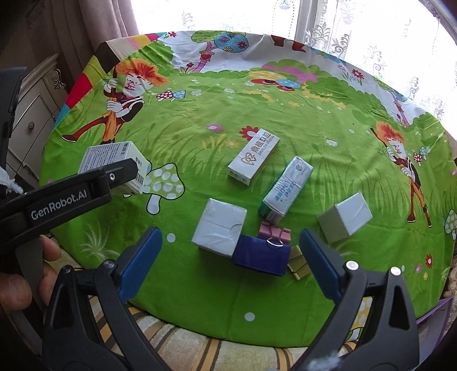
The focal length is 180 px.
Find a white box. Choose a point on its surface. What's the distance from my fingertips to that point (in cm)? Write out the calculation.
Where the fingertips would meet: pixel (232, 225), depth ≈ 12.9 cm
White box: pixel (218, 231), depth ≈ 13.1 cm
Ahead = object depth - fingertip depth = 13.1 - 12.9 = 0.2 cm
Right of the fingertips ≈ -1.1 cm
Down from the fingertips ≈ 0.5 cm
Straight-line distance = √(ahead² + right² + down²) = √(0.2² + (-1.1)² + 0.5²) = 1.2 cm
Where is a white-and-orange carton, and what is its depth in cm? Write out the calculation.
Position in the image: (252, 157)
Opposite edges: (242, 148), (263, 163)
Size in pixels = √((263 - 242)² + (163 - 148)²) = 26 px
Actual size ≈ 3.1 cm
Depth = focal length · actual size / size in pixels = 180 · 3.1 / 26 = 21.5 cm
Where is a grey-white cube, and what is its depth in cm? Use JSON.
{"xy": [344, 218], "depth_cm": 13.7}
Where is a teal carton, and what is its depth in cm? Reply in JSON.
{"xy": [287, 189], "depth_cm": 16.2}
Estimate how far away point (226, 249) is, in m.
0.123
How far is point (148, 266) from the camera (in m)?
0.085
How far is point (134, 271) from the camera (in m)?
0.070
